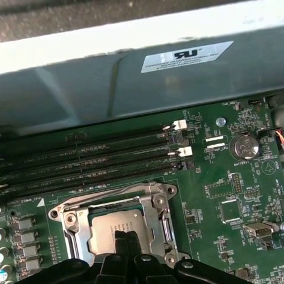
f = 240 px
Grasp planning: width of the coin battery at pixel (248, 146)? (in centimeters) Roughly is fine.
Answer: 2 cm
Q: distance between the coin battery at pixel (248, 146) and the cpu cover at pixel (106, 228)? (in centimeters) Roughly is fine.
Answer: 13 cm
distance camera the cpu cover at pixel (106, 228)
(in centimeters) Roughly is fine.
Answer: 18 cm
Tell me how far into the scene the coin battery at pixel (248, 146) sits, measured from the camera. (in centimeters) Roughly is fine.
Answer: 19 cm
